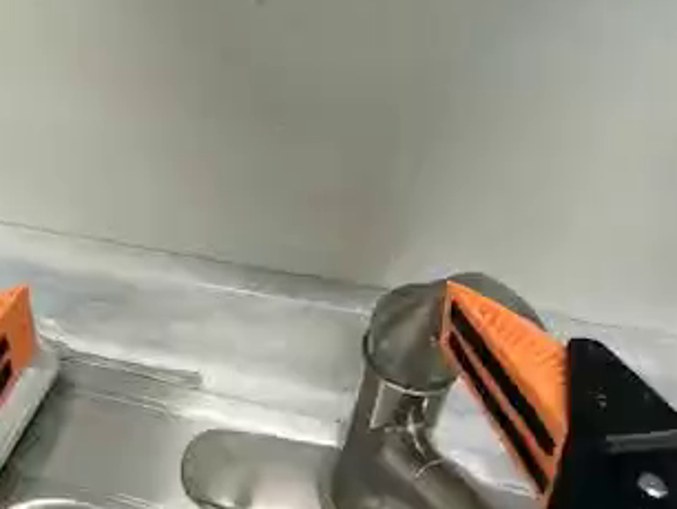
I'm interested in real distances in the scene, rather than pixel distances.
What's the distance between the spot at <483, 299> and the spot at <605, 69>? around 18.6 cm
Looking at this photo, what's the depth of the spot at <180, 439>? around 40.5 cm
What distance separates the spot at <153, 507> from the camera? around 37.1 cm
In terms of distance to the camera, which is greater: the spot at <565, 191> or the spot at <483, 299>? the spot at <565, 191>
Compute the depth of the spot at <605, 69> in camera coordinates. around 29.2 cm
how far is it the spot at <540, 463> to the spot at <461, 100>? around 21.4 cm
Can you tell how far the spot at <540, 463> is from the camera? around 14.5 cm
